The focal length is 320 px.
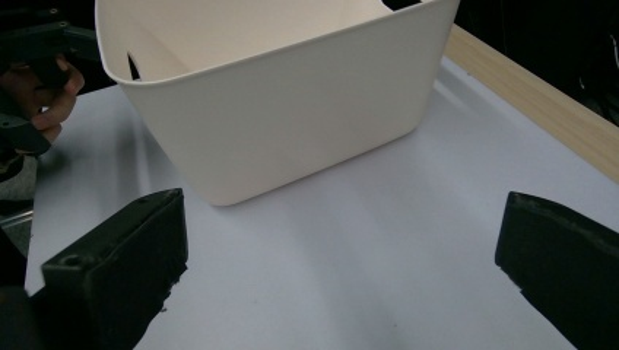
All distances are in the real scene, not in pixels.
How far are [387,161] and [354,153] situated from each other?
0.121 ft

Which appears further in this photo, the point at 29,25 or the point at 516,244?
the point at 29,25

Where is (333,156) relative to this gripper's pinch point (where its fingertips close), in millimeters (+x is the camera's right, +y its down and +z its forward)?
(14, -23, 186)

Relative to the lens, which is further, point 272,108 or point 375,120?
point 375,120

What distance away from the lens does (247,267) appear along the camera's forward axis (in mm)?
261

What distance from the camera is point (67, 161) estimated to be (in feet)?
1.153

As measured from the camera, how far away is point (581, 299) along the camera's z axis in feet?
0.213

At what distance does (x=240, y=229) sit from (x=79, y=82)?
203mm

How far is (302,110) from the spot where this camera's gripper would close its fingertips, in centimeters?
13.6

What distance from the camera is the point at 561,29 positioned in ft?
3.745

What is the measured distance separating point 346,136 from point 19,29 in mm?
274

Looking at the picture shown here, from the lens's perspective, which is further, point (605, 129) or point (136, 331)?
point (605, 129)

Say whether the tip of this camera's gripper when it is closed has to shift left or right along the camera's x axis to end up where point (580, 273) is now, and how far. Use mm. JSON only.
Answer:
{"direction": "right", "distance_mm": 47}

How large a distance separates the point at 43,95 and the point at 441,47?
0.359 meters

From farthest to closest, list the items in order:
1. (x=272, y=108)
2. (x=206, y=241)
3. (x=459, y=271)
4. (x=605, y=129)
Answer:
(x=605, y=129) → (x=206, y=241) → (x=459, y=271) → (x=272, y=108)

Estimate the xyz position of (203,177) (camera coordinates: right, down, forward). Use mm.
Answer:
(-84, 2, 254)

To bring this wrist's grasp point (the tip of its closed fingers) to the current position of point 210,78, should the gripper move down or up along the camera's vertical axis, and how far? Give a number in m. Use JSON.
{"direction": "up", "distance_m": 0.063}

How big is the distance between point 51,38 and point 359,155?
0.925 ft

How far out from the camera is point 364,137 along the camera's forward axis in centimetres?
29.7

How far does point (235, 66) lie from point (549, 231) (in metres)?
0.167

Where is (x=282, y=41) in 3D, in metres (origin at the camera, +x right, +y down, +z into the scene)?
(-0.032, -0.159, 0.377)

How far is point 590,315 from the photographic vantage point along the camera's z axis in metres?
0.064

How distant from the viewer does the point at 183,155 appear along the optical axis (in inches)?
9.03

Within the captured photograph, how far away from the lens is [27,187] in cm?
103.6

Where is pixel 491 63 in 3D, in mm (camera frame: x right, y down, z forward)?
(246, -150, 425)

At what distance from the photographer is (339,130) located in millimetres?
273

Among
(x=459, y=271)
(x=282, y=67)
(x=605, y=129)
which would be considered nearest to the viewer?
(x=282, y=67)
